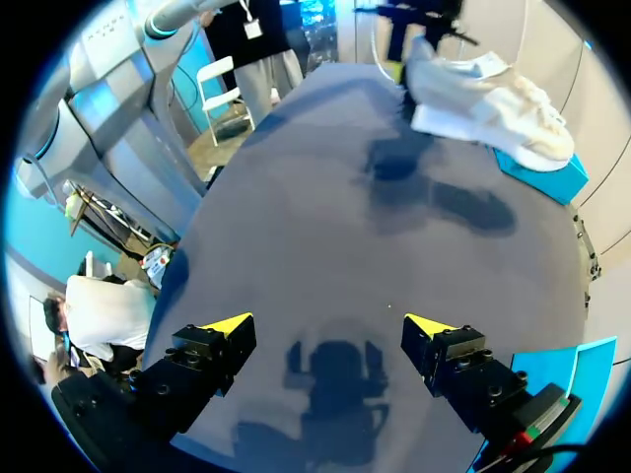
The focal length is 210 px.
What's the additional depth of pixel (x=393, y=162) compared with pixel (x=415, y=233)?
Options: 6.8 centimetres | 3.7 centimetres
6.8 centimetres
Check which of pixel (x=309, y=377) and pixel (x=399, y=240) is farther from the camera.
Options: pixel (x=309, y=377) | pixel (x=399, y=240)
pixel (x=399, y=240)
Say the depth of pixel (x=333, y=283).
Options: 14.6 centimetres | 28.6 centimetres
28.6 centimetres
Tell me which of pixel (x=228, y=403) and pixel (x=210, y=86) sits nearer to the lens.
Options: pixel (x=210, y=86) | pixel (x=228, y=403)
pixel (x=228, y=403)
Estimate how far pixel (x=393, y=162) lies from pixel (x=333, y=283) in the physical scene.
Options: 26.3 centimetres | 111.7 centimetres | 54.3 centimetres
26.3 centimetres
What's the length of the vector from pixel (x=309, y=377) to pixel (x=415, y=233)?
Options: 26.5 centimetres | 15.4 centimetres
26.5 centimetres
